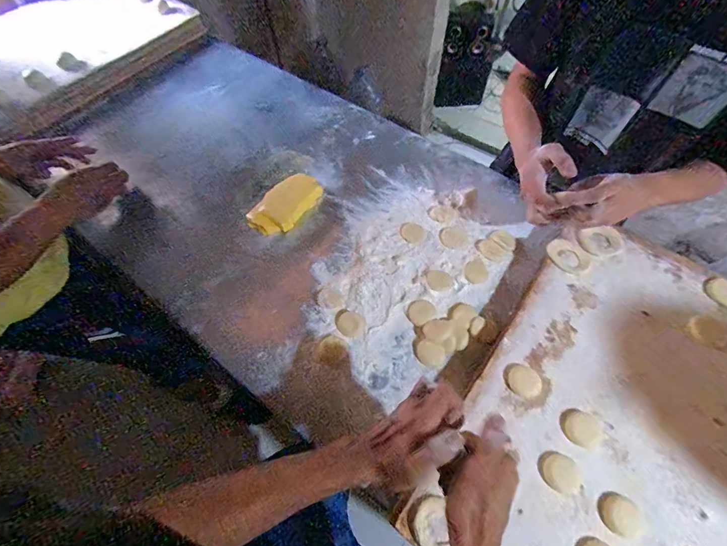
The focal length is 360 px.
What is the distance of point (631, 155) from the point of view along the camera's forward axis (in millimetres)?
603

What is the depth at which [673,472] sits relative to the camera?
0.451 meters

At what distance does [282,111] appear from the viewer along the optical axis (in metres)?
0.990

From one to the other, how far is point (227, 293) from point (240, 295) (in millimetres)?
22

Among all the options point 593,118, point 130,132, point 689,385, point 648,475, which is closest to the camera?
point 648,475

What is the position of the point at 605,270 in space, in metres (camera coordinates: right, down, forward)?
(0.394, -0.003, 0.593)

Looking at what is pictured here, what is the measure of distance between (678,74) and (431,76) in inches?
61.78

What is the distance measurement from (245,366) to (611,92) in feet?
2.427

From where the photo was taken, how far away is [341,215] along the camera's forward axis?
72.1 cm

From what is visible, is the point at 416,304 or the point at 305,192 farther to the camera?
the point at 305,192

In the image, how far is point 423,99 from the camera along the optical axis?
6.622ft

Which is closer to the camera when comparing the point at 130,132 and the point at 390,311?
the point at 390,311

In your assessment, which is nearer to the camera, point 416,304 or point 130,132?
point 416,304

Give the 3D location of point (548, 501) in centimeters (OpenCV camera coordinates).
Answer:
(22.0, 27.1, 43.5)

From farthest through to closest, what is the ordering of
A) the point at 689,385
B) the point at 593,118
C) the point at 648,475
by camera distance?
the point at 593,118 > the point at 689,385 > the point at 648,475

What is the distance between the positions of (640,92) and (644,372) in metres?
0.421

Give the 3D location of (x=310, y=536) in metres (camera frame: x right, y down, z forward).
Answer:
(-0.062, 0.307, 0.424)

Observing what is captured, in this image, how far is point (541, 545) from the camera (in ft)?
1.364

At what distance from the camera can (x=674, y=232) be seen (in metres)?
1.632

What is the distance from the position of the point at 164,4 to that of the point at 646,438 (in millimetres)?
1506

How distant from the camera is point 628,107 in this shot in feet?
1.890

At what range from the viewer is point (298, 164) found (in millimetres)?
806

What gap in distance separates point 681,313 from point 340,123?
0.751 meters
